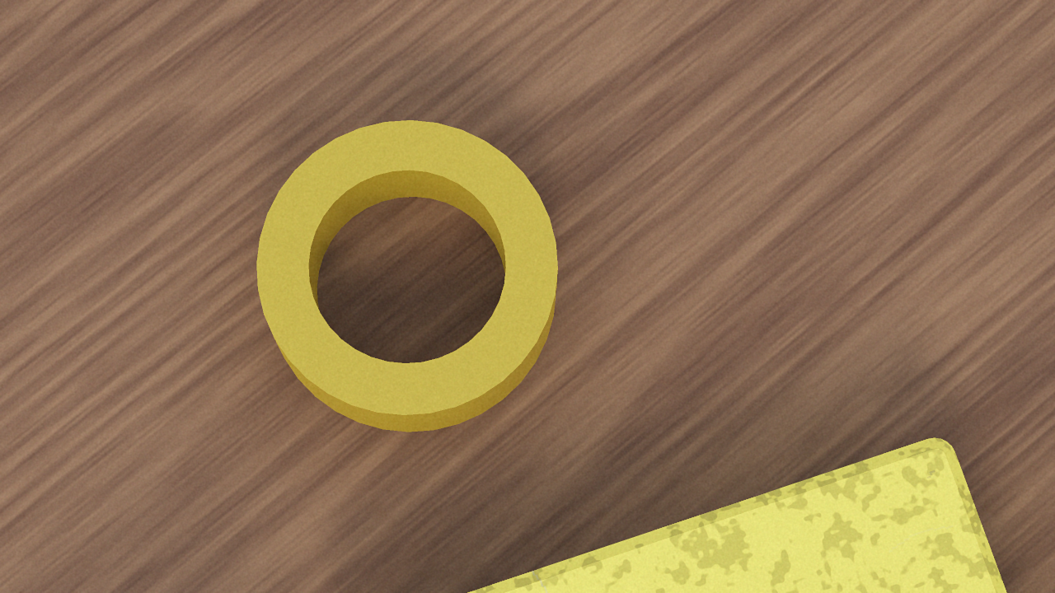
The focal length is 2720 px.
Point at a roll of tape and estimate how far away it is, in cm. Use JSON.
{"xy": [368, 182], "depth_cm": 44.6}
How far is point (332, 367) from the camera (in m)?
0.437
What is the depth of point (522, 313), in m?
0.439
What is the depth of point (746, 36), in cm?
46.8
